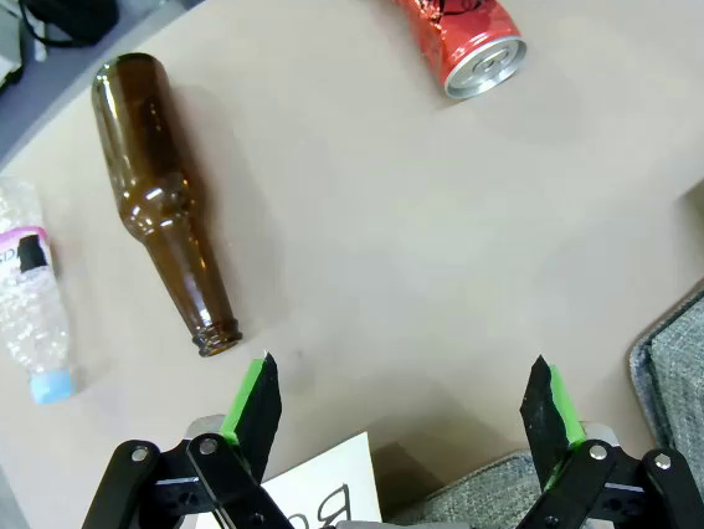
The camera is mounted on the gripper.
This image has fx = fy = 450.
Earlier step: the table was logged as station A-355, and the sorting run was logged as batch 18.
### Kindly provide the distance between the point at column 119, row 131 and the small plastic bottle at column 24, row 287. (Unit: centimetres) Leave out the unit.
13.1

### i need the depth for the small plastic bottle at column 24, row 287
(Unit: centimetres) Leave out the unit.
25.1

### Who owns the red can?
I can't tell from the photo who owns the red can.

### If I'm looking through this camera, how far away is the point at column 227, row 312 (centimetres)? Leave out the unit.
23.9

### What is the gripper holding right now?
Nothing, its jaws are open and empty

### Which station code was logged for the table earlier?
The table was logged as station A-355.

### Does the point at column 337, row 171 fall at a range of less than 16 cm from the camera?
no

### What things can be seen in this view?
Brown glass bottle, clear plastic bottle, red can, white card with black writing, grey fabric items, dark object in the corner, pale table, gripper jaws

